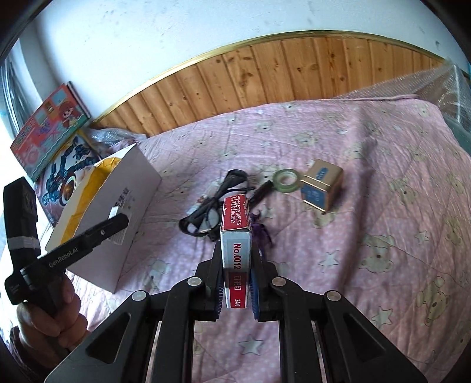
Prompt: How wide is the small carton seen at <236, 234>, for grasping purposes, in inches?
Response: 0.6 in

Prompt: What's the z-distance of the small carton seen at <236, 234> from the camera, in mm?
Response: 83 mm

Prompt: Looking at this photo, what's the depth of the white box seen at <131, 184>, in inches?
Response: 13.4 in

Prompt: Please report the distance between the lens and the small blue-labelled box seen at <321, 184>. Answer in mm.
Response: 215 mm

